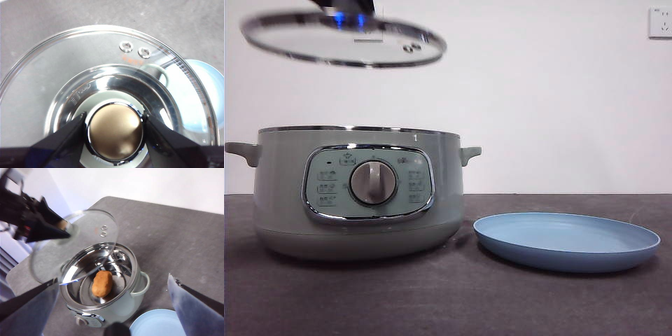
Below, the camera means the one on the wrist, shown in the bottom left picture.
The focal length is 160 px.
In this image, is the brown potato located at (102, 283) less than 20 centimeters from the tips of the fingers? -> No.
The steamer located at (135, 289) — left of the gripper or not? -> No.
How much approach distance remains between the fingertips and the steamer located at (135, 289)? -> About 23.1 centimeters.
